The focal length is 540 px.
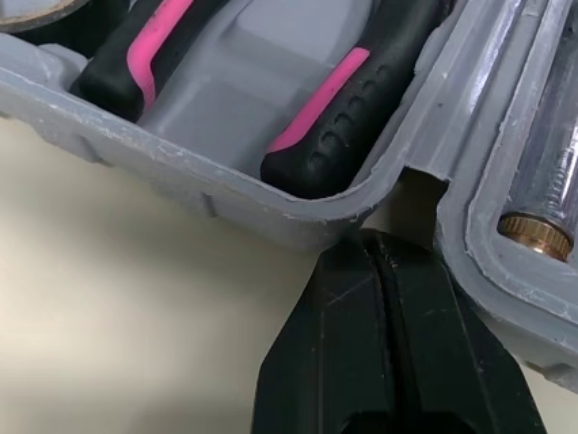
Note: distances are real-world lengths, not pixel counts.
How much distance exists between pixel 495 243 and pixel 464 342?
2.0 centimetres

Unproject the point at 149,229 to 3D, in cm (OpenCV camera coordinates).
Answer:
(-2.5, 0.2, 9.8)

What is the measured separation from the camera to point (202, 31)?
0.109m

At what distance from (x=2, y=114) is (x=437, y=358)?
92 mm

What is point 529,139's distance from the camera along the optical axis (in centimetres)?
9.4

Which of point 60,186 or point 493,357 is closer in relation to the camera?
point 493,357

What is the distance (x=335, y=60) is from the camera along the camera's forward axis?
0.348 feet

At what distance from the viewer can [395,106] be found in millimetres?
99

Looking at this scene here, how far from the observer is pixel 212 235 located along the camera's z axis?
9.8 cm

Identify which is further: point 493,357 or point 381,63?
point 381,63

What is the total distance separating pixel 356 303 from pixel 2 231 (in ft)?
0.218

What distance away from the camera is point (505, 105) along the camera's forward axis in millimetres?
93

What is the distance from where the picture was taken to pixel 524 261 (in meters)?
0.079

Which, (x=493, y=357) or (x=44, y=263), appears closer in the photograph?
(x=493, y=357)

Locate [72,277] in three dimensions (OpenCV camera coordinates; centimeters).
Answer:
(-3.8, 1.0, 9.5)

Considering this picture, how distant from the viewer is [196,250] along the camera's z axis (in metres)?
0.096

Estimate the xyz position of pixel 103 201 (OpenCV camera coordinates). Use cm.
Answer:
(-3.4, -0.3, 9.9)

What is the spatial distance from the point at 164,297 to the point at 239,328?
0.014 meters

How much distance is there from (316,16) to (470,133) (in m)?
0.042

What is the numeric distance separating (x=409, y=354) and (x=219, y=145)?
0.055 m

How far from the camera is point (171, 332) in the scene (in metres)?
0.091
